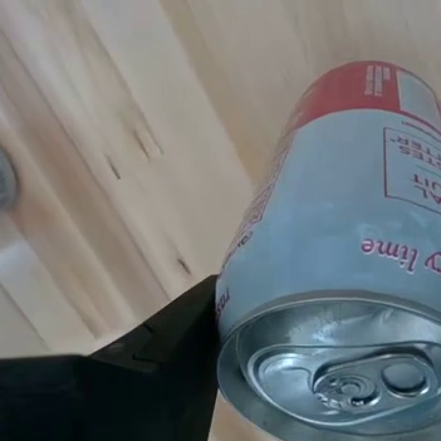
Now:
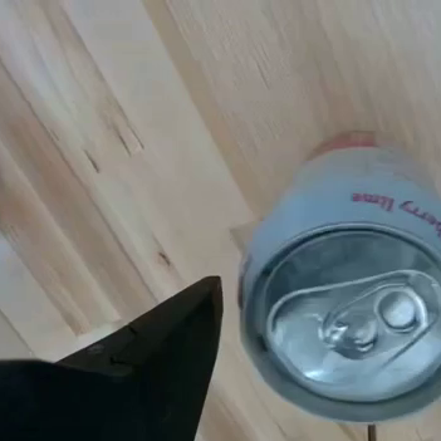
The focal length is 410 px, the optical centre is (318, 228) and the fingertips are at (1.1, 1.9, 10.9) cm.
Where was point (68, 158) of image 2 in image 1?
[89, 165]
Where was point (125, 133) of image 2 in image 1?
[144, 139]
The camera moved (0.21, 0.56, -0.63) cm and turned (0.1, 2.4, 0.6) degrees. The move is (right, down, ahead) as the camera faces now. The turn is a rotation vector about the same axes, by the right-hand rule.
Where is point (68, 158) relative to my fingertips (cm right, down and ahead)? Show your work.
Same point in image 1: (89, 165)
Lens distortion: small
Corrected for the turn = (89, 165) rotated by (-0.1, -2.4, -0.6) degrees = (65, 167)
Disparity in y = 167 - 158 = 9 px, too small to triangulate
Estimated depth: about 26.5 cm
Right of the camera: about -16.4 cm
Down from the camera: about -4.5 cm
Offset = (right, down, depth) - fingertips = (-16.4, -4.5, 26.5) - (1.1, 1.9, 10.9) = (-17.5, -6.4, 15.6) cm
Between the fingers? no
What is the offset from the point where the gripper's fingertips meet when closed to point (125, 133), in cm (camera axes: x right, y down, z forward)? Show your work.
Same point in image 1: (144, 139)
Lens distortion: small
Corrected for the turn = (144, 139) rotated by (-0.1, -2.4, -0.6) degrees = (122, 140)
Disparity in y = 140 - 133 = 7 px, too small to triangulate
Estimated depth: about 25.6 cm
Right of the camera: about -12.2 cm
Down from the camera: about -5.9 cm
Offset = (right, down, depth) - fingertips = (-12.2, -5.9, 25.6) - (1.1, 1.9, 10.9) = (-13.3, -7.8, 14.7) cm
Between the fingers? no
